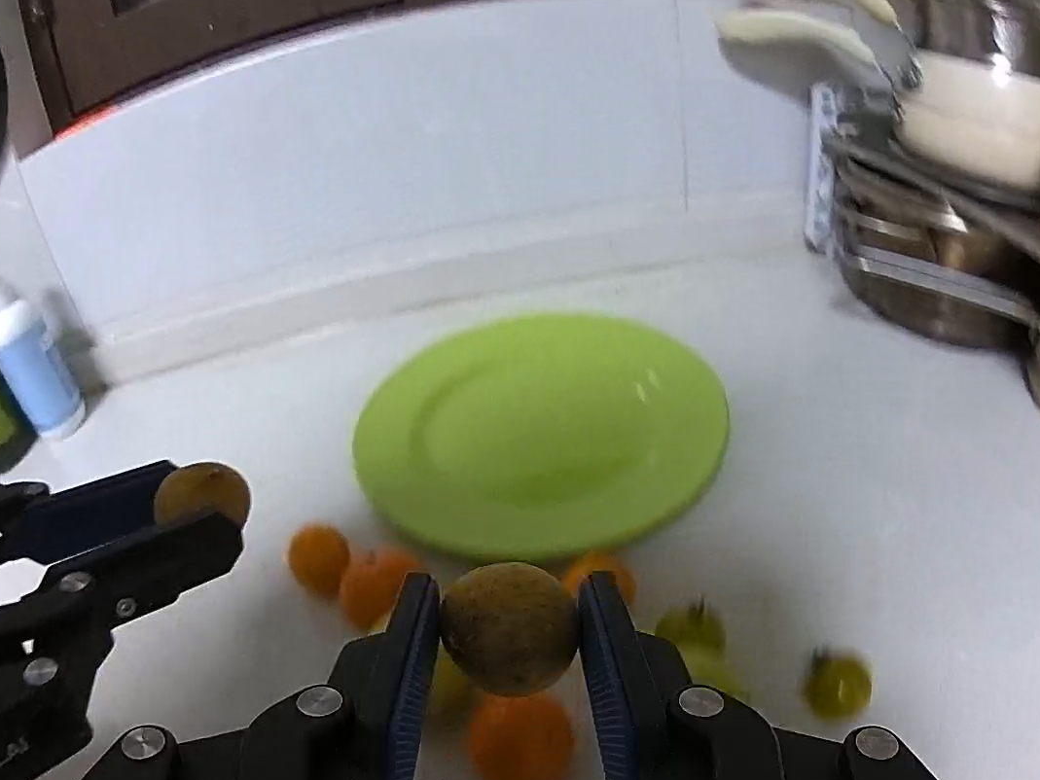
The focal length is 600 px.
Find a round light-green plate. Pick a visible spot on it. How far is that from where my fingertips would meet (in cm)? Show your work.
Where the fingertips would meet: at (513, 591), depth ≈ 12.9 cm
Round light-green plate: at (528, 436), depth ≈ 35.8 cm
Forward = object depth - fingertip depth = 35.8 - 12.9 = 22.9 cm
Right of the fingertips ≈ 1.1 cm
Down from the fingertips ≈ -3.1 cm
Distance = √(forward² + right² + down²) = √(22.9² + 1.1² + (-3.1)²) = 23.1 cm
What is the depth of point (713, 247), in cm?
51.4
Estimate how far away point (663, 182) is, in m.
0.487
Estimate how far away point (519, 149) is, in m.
0.456
